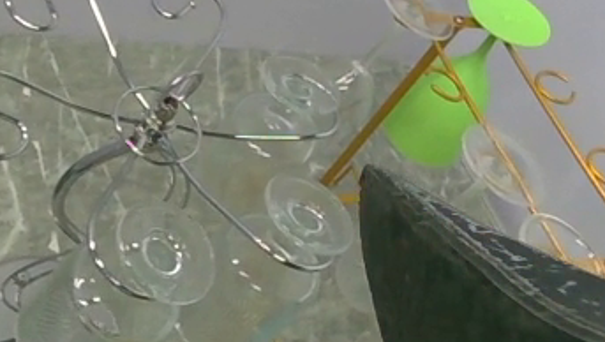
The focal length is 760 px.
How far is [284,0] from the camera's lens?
996mm

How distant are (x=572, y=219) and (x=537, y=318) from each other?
1022 millimetres

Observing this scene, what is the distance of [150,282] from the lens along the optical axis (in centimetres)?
36.5

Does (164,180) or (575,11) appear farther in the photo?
(575,11)

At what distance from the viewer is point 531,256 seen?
0.105 metres

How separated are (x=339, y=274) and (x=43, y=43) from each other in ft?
1.437

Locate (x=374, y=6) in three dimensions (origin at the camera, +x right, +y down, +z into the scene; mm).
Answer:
(97, -230, 1074)

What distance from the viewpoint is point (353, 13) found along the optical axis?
1.067m

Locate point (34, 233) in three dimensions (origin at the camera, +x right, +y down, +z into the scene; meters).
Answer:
(-0.262, 0.063, 0.723)

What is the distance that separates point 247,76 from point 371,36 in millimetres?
220

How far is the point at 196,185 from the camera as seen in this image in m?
0.430

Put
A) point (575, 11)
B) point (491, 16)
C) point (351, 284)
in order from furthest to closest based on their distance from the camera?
point (575, 11) → point (351, 284) → point (491, 16)

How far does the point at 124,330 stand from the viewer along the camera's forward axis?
379mm

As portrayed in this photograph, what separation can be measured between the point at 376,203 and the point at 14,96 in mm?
746

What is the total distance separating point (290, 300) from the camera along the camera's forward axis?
1.455ft

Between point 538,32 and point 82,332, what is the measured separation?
47.9cm

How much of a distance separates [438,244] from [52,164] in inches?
28.58

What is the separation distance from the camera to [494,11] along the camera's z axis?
2.242 ft

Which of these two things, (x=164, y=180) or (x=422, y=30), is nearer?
(x=164, y=180)

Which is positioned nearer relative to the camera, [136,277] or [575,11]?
[136,277]

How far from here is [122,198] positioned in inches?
14.89

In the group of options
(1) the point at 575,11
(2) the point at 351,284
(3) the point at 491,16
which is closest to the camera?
(3) the point at 491,16

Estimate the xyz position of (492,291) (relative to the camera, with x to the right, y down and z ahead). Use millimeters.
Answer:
(21, 14, 96)
